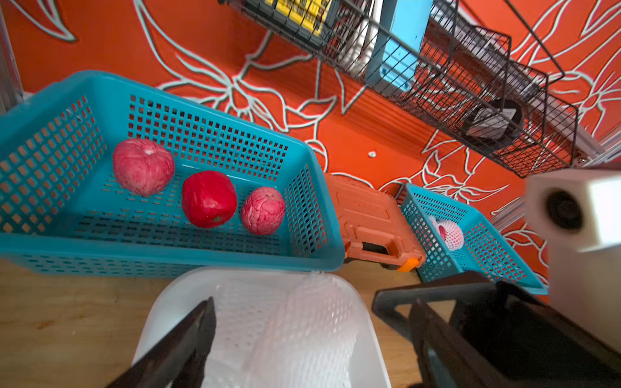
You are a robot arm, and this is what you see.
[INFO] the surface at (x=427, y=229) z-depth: 47.9 cm
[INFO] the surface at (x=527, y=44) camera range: 39.5 cm
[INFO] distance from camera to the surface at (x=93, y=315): 21.5 cm
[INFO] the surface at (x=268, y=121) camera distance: 42.1 cm
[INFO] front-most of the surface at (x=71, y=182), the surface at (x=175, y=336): The surface at (x=175, y=336)
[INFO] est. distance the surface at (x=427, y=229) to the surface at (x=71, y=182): 59.2 cm
